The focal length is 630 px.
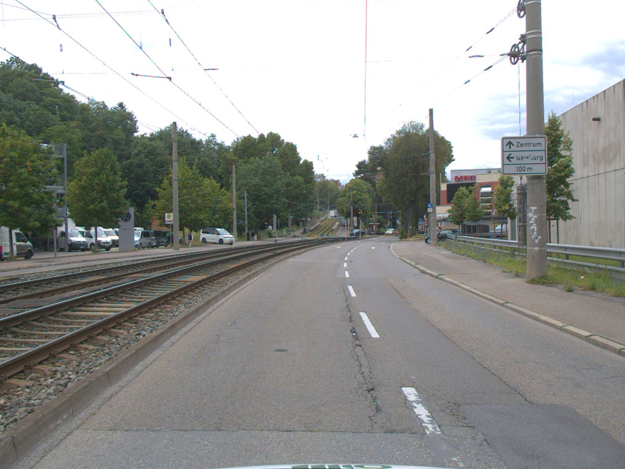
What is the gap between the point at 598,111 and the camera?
30.3m

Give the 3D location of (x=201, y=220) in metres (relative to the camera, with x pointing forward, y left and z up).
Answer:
(72.27, 12.71, 1.52)

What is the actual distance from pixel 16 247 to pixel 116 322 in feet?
118

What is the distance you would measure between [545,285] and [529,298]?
2694 millimetres

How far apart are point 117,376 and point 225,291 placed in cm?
801

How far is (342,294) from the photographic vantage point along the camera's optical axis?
15590mm

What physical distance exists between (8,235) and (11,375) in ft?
126

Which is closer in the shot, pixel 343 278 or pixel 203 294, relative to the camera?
pixel 203 294

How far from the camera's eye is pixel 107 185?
4898cm

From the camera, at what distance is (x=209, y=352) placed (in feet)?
26.3

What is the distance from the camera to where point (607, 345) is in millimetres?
8724

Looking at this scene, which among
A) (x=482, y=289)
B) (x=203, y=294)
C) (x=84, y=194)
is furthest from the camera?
(x=84, y=194)

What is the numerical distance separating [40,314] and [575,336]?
8.68 meters

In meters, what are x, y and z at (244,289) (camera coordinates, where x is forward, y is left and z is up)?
(16.28, 1.77, -1.35)

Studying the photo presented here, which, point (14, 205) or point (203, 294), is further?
point (14, 205)

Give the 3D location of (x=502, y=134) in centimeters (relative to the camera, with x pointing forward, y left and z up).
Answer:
(1694, -509, 256)

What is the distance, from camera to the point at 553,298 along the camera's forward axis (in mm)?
13563

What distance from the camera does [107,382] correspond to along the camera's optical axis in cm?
601

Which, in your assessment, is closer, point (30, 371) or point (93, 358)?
point (30, 371)

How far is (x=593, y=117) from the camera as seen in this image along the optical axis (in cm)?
3082

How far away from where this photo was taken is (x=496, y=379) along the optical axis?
6836 millimetres

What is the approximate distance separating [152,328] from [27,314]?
10.9 ft

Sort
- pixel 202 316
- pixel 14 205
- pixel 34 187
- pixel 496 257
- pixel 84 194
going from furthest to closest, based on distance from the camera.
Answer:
pixel 84 194
pixel 34 187
pixel 14 205
pixel 496 257
pixel 202 316
